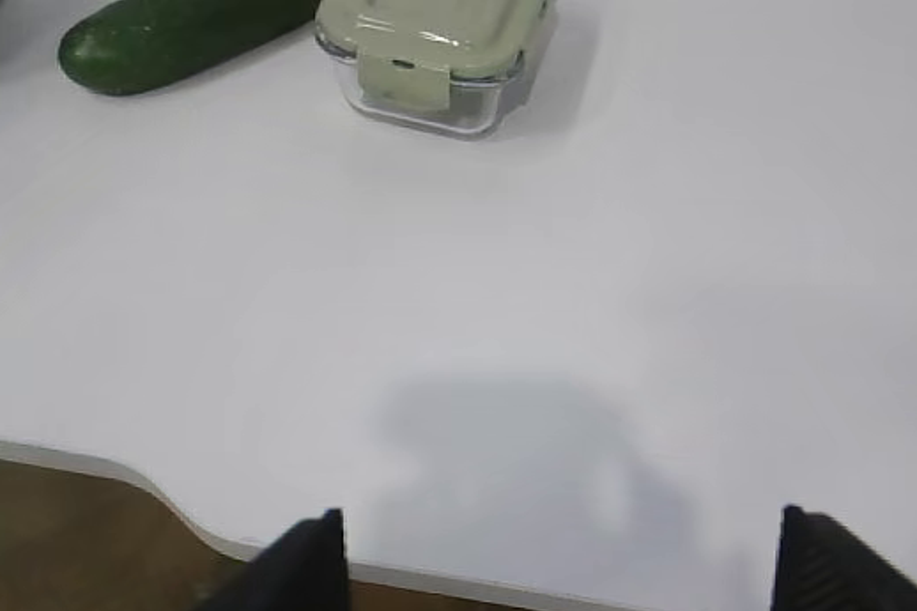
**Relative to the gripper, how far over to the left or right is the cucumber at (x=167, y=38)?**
18.9 centimeters to the left.

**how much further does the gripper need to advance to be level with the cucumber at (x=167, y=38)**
37.7 centimeters forward.

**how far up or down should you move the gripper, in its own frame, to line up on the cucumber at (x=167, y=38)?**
5.3 centimeters up.

